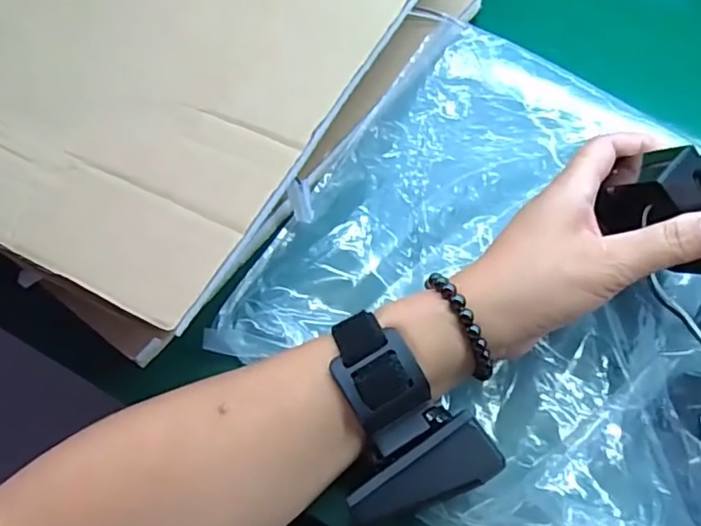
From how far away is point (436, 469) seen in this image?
26.7 centimetres

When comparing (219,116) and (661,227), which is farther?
(219,116)

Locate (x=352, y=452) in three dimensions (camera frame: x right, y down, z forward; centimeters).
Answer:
(0.1, 8.6, 27.6)

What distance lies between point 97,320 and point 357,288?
140mm

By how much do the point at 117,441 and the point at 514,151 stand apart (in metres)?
0.283

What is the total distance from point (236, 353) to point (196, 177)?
0.095m

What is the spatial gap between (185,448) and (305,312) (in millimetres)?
103

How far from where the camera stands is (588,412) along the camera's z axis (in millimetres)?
302

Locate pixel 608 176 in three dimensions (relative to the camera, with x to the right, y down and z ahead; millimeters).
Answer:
(132, -44, 305)

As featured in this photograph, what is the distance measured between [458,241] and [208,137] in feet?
0.511

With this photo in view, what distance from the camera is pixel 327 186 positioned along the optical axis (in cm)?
37.9

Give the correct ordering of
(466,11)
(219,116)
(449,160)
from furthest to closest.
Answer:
1. (466,11)
2. (449,160)
3. (219,116)

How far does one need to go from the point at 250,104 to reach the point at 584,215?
0.186 m

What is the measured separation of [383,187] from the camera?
35.6 cm

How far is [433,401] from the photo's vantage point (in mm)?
279

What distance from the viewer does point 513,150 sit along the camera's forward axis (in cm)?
38.4

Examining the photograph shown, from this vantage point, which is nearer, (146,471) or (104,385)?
(146,471)

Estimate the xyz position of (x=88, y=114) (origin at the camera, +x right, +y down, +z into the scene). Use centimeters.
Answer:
(-14.8, -8.4, 33.9)

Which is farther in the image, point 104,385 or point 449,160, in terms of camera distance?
point 449,160

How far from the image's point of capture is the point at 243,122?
32.9 cm

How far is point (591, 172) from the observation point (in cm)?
29.6

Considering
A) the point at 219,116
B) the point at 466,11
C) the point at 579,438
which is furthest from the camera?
the point at 466,11

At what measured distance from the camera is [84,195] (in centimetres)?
30.8
